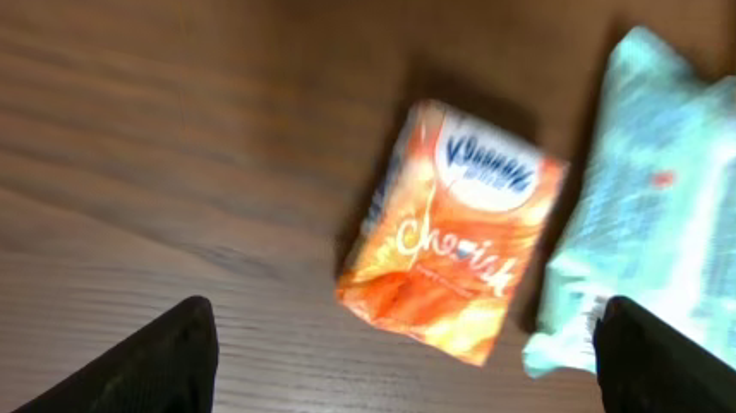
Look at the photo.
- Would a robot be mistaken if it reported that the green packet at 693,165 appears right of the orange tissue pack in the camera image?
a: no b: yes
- a
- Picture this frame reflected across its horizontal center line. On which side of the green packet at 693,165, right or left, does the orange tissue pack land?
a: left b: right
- a
